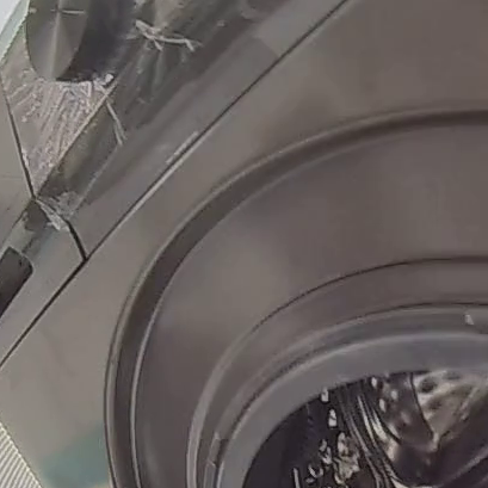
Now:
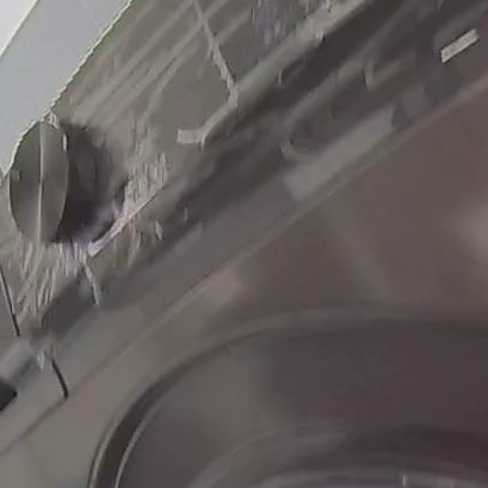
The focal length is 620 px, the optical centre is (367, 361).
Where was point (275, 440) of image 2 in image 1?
[317, 286]
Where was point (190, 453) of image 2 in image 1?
[220, 313]
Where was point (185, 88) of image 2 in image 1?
out of view
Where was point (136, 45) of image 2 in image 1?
out of view
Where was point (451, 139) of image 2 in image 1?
out of view
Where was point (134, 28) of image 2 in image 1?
out of view
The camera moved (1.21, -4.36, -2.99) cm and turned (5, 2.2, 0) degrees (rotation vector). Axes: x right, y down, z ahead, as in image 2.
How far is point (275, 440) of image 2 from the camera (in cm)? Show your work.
Match in image 1: (317, 286)
Lens distortion: small
With the camera's turn undone = (317, 286) rotated by (-5, -2.2, 0) degrees = (293, 340)
Parallax in y = 340 - 440 = -100 px
Pixels from centre = 340 - 361 = -21 px
Depth = (focal length * move down - pixels from centre * move ahead) / parallax = (620 * (-4.36) - (-21) * (-2.99)) / (-100) = (-2703.2 - 62.79) / (-100) = -2765.99 / (-100) = 27.7 cm
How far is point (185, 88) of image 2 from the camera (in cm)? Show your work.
Match in image 1: out of view, so can't triangulate
Depth by eye ≈ 21.4 cm
